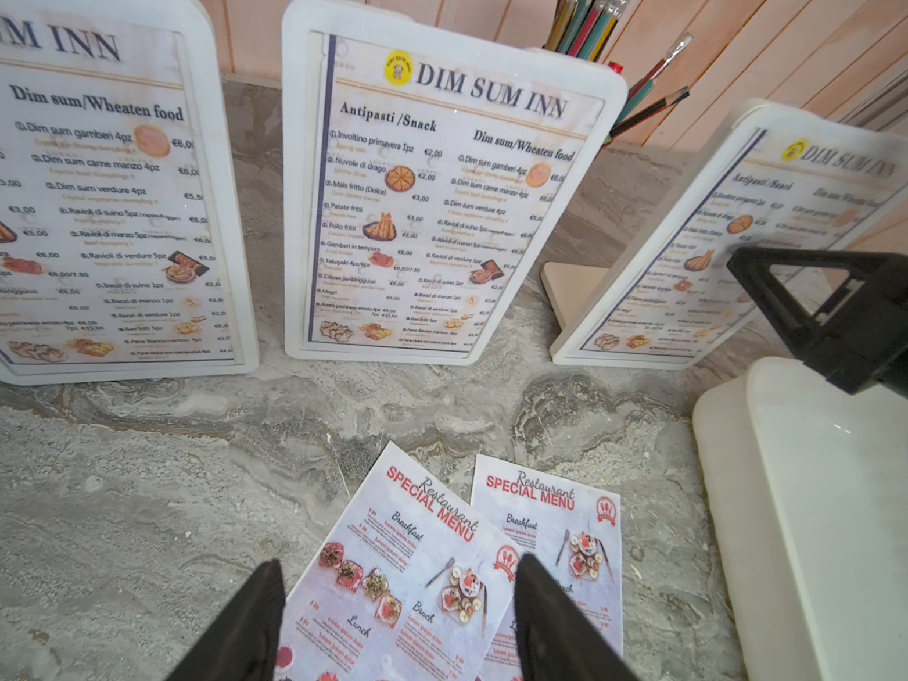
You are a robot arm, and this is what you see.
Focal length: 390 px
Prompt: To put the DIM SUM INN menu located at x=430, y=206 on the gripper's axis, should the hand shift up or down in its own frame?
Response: It's up in the gripper's frame.

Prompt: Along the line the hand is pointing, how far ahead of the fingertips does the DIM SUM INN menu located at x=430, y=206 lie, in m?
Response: Looks like 0.176 m.

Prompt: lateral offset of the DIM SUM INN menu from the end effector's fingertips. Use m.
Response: About 0.019 m to the right.

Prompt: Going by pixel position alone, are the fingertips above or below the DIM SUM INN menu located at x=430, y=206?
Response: The fingertips appear below the DIM SUM INN menu located at x=430, y=206 in the photo.

